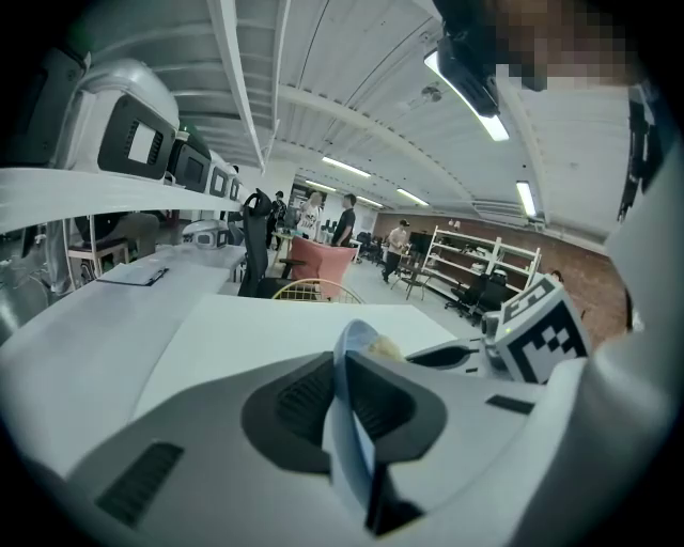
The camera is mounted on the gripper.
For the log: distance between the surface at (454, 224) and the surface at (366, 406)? 18.3 feet
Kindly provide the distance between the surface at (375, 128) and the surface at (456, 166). 5.7 feet
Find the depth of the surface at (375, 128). 6.5 feet
